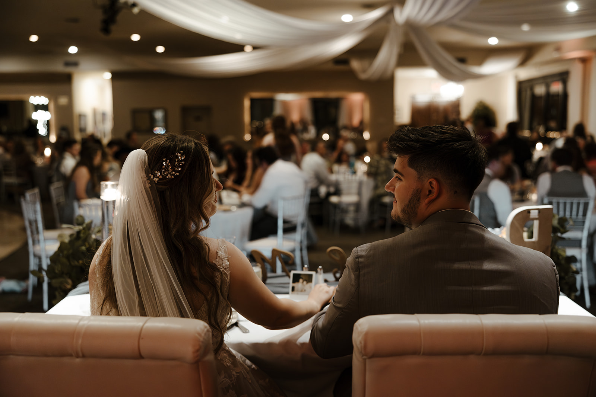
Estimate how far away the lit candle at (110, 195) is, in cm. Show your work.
Edge pixels: (100, 194), (118, 194)
True size ≈ 7.6 cm
Apparent size = 118 − 100 = 18 px
Focal length ≈ 490 px
Distance = focal length × true size / apparent size = 490 × 7.6 / 18 = 206.9 cm
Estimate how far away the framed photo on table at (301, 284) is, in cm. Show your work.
Edge pixels: (302, 270), (302, 298)
True size ≈ 10.7 cm
Apparent size = 298 − 270 = 28 px
Distance = focal length × true size / apparent size = 490 × 10.7 / 28 = 187.2 cm
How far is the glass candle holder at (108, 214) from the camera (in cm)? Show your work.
Edge pixels: (106, 181), (106, 238)
True size ≈ 25.0 cm
Apparent size = 238 − 181 = 57 px
Distance = focal length × true size / apparent size = 490 × 25.0 / 57 = 214.9 cm
